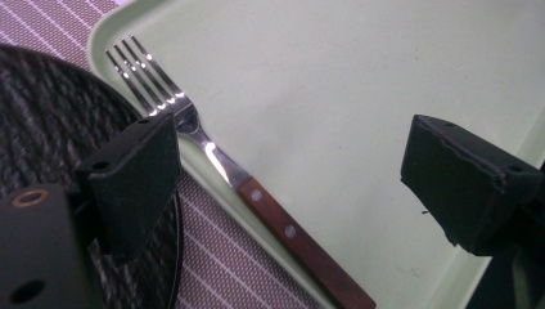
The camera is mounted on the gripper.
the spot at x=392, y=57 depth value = 8 inches
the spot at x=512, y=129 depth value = 8 inches
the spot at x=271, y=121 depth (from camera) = 7 inches
